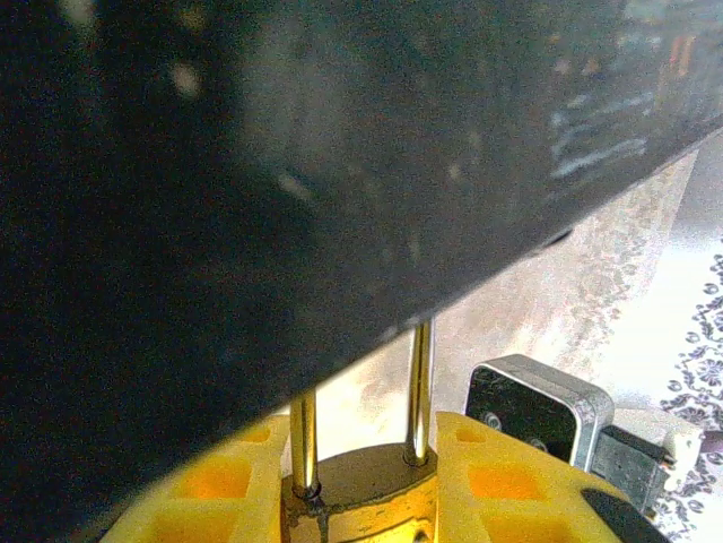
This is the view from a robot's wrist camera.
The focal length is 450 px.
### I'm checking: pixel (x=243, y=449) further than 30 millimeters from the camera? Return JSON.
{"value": true}

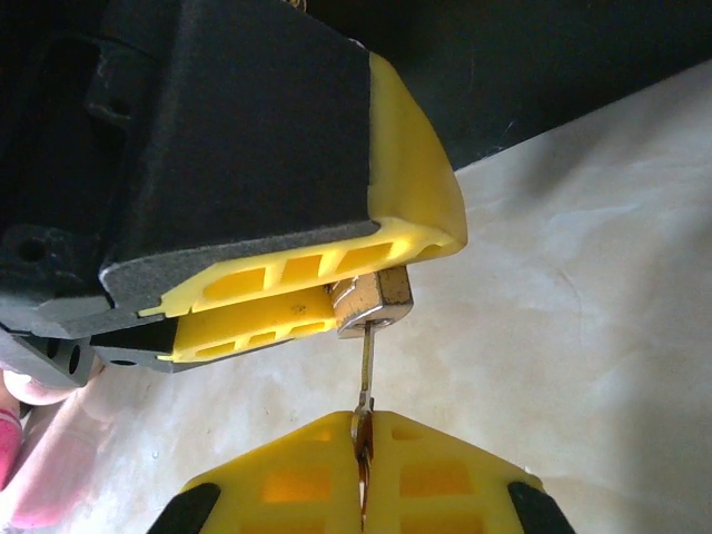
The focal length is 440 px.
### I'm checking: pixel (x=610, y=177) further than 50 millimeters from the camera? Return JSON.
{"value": true}

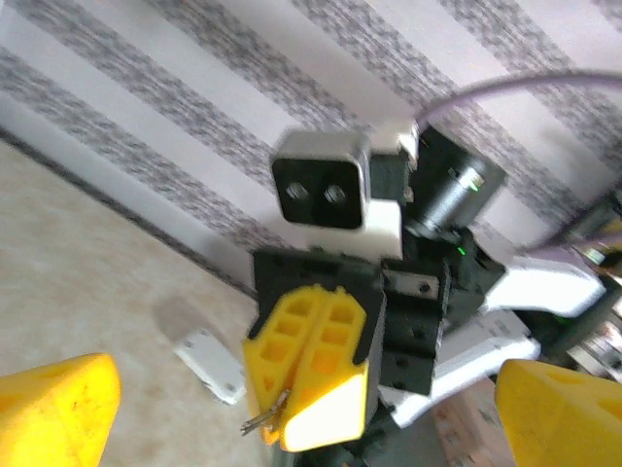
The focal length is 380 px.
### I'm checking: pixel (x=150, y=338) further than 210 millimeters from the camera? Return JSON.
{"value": true}

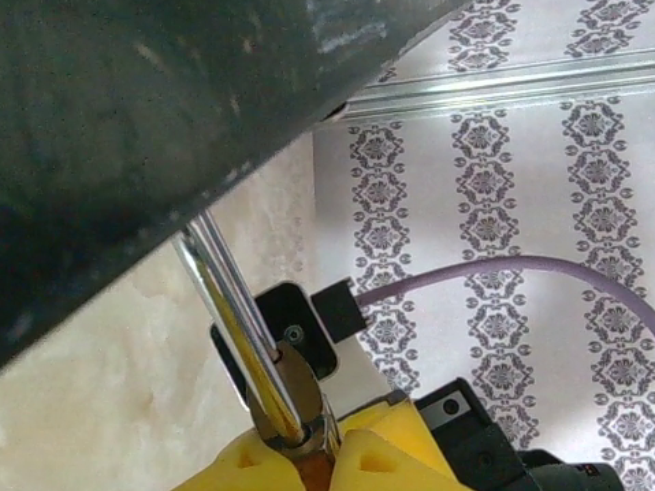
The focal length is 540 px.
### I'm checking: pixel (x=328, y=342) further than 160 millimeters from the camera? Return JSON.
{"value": true}

